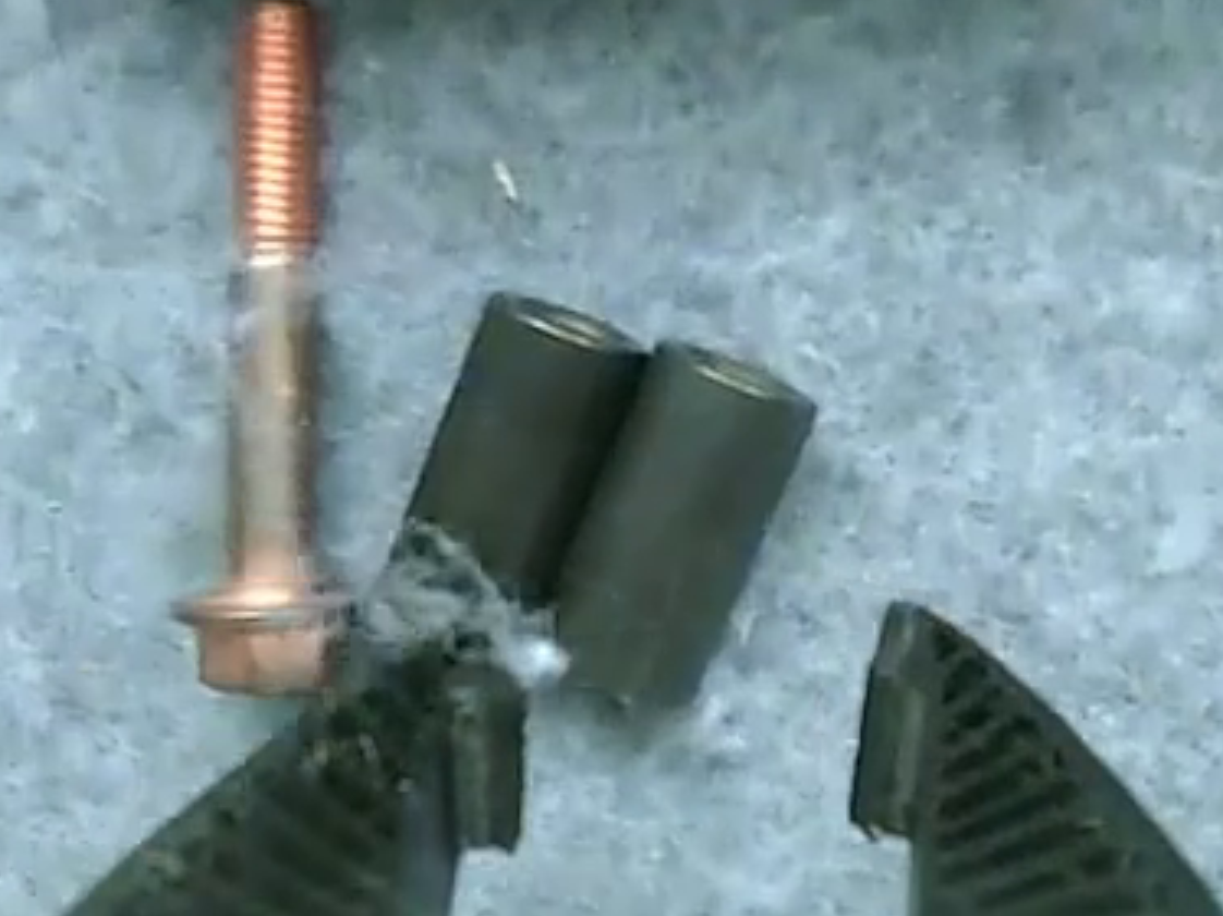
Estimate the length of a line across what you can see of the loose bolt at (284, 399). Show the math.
True size ≈ 6.8 cm
Edge pixels: (253, 695), (321, 67)
Size in pixels = √((321 - 253)² + (695 - 67)²) = 632 px
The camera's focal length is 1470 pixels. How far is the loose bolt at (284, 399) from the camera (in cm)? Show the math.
Distance from the camera = focal length · true size / size in pixels = 1470 · 6.8 / 632 = 15.8 cm
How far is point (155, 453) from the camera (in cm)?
17.1
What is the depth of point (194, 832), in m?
0.095
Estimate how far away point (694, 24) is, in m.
0.155
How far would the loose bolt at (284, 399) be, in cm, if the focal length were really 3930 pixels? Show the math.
Distance from the camera = focal length · true size / size in pixels = 3930 · 6.8 / 632 = 42.3 cm
